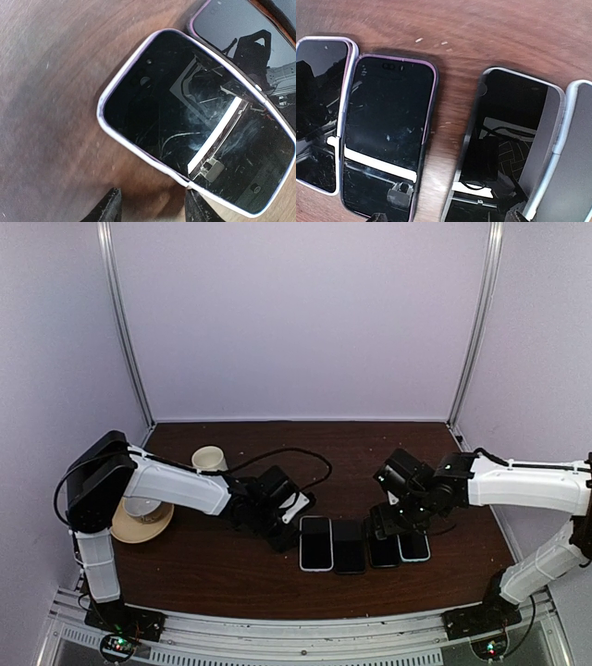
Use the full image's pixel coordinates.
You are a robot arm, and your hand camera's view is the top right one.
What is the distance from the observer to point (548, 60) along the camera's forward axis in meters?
0.15

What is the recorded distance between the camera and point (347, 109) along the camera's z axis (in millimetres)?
158

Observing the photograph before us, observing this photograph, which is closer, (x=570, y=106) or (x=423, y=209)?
(x=570, y=106)

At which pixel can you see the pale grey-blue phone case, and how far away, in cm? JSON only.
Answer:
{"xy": [579, 161], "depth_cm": 14.1}

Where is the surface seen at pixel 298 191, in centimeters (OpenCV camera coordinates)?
(-17.3, 9.4, 17.6)

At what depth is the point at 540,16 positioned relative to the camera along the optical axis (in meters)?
0.15

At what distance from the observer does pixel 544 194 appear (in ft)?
0.48

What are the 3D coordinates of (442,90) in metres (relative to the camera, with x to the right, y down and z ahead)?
(-0.001, -0.017, 0.161)

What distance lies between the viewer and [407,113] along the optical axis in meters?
0.15

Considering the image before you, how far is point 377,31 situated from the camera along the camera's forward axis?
0.16 meters

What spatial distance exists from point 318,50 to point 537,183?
23.0 centimetres

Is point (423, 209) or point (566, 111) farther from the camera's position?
point (423, 209)

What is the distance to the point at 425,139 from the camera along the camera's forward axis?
156mm

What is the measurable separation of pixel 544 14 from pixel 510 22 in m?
0.04

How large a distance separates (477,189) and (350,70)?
14.6 cm

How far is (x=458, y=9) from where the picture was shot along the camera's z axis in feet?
0.52

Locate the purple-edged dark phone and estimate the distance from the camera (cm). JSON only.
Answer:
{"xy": [388, 138], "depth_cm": 15.7}

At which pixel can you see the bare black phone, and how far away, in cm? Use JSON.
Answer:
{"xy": [504, 155], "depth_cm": 14.9}

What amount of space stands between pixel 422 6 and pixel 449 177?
153mm
